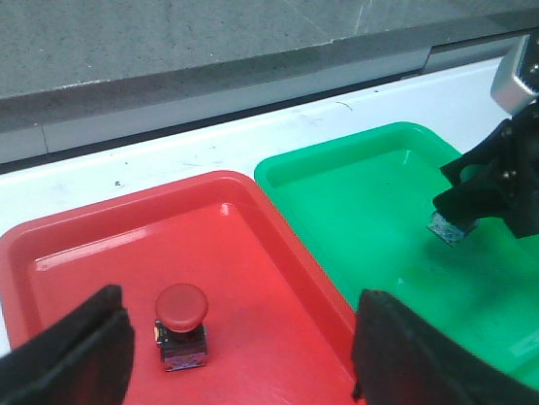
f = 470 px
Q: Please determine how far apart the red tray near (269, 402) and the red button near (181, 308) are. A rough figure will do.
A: That's roughly 11 cm.
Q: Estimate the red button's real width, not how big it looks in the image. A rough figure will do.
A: That'd be about 4 cm.
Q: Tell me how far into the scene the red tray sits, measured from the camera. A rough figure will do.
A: The depth is 38 cm.
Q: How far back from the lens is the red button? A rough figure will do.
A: The camera is 34 cm from the red button.
